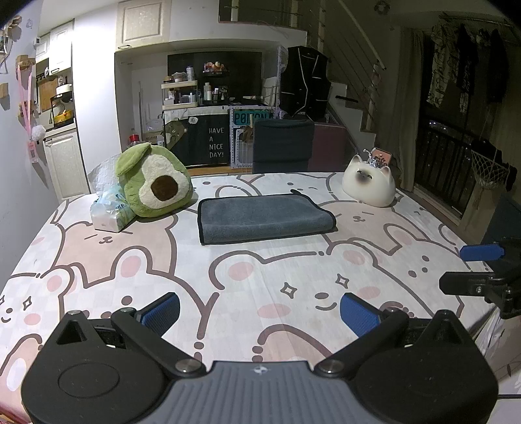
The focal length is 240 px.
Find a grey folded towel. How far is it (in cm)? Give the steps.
Position in the image: (265, 218)
Opposite edges: (197, 223), (326, 210)
Span in the image = √((326 − 197)² + (223 − 210)²) = 130 px
True span ≈ 30.5 cm
Depth = focal length × true span ÷ span in the image = 240 × 30.5 ÷ 130 = 56.3 cm
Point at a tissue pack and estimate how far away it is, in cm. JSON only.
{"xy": [111, 212], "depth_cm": 48.4}
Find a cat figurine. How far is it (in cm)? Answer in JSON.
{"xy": [370, 183], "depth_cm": 64.1}
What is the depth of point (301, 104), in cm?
197.7
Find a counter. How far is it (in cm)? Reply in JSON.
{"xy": [260, 274], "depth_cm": 42.9}
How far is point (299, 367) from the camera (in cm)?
6.0
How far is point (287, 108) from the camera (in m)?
1.98
